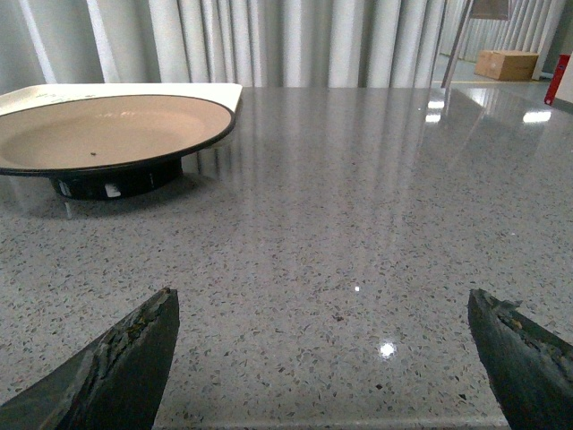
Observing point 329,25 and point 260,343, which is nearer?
point 260,343

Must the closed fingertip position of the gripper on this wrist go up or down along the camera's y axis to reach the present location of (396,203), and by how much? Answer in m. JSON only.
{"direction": "up", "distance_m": 0.035}

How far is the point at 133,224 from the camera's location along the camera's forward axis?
0.258 meters

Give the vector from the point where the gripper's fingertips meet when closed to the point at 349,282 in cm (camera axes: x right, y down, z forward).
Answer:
(2.8, 1.4, 10.3)

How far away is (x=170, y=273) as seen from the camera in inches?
8.23

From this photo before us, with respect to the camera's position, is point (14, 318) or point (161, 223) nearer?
point (14, 318)

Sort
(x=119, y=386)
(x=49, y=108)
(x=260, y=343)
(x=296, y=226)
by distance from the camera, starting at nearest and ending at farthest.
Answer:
1. (x=119, y=386)
2. (x=260, y=343)
3. (x=296, y=226)
4. (x=49, y=108)

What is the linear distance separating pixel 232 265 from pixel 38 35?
70.7 centimetres

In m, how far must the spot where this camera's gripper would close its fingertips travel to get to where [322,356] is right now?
0.071

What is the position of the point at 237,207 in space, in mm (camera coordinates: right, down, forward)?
(-39, -9, 282)

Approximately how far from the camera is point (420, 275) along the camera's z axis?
8.26 inches

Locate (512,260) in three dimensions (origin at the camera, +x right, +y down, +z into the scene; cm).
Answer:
(14.3, 2.6, 22.4)

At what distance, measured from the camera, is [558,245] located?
0.781 feet

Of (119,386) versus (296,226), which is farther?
(296,226)

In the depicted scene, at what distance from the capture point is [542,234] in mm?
250

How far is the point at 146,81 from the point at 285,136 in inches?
17.09

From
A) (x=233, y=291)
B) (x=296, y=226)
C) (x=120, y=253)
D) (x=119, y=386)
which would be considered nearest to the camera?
(x=119, y=386)

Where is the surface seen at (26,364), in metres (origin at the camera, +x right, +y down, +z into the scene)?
(-0.114, 0.064, 0.155)

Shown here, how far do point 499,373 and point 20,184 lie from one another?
372 millimetres

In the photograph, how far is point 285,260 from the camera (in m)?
0.222

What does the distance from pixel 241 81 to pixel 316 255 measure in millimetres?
563

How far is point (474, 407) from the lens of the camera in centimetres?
13.9

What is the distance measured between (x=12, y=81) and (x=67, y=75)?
131 millimetres

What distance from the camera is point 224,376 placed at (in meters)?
0.150

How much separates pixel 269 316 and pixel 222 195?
5.69 inches

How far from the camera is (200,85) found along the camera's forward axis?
25.79 inches

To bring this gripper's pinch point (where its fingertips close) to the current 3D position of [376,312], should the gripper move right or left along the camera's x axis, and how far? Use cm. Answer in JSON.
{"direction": "right", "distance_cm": 3.8}
